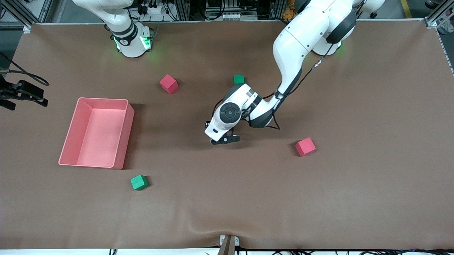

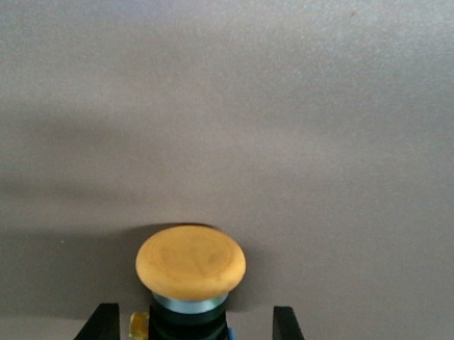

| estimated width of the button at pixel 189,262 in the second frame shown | 0.038 m |
